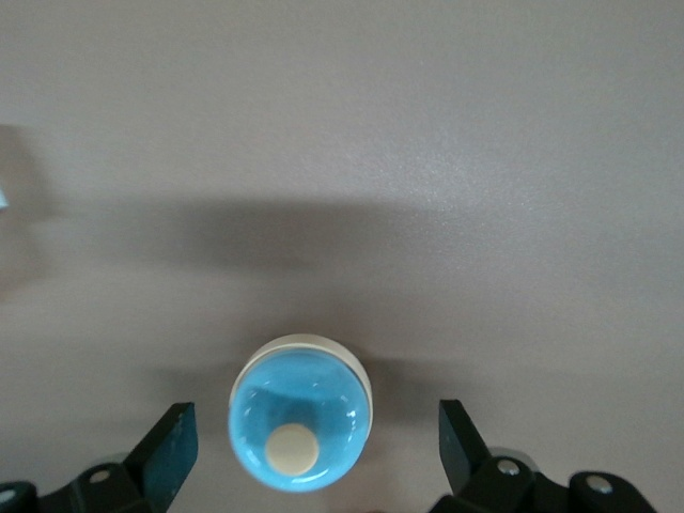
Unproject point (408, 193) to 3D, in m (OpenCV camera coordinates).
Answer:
(0.028, -0.028, 0.179)

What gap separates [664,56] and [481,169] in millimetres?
86

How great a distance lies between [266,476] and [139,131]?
0.501 feet

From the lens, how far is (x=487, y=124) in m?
0.175

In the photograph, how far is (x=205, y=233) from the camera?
0.602ft

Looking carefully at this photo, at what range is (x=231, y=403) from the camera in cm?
16.2

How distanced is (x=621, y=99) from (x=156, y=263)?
213 millimetres

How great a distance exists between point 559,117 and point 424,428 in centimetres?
14.9

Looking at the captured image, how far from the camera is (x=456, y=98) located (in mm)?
174

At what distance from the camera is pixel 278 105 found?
0.177 metres

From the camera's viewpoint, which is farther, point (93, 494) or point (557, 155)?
point (557, 155)

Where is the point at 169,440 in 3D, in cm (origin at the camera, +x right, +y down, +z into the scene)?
(-5.4, 5.6, 12.6)

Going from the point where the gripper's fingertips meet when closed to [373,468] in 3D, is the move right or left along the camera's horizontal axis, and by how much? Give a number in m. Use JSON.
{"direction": "right", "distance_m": 0.024}

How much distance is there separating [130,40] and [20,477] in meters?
0.211

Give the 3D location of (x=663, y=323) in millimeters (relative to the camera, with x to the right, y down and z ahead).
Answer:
(141, 29, 181)

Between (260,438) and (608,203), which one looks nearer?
(260,438)

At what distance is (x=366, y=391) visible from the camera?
164 mm

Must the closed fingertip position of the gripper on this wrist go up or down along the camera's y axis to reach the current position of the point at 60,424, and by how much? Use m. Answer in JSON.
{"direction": "down", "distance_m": 0.020}

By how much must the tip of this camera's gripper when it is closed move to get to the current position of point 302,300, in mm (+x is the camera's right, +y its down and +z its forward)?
(-8, -41, 22)

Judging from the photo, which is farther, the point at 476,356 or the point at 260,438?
the point at 476,356

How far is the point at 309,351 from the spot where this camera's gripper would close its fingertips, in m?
0.023

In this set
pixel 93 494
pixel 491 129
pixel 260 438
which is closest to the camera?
pixel 93 494

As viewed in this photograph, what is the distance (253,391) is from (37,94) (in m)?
0.159

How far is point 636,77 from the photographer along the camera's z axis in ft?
0.559

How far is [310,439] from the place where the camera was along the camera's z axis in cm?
15.2

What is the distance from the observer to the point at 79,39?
0.176m

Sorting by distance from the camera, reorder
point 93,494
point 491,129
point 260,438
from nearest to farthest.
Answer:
point 93,494 < point 260,438 < point 491,129
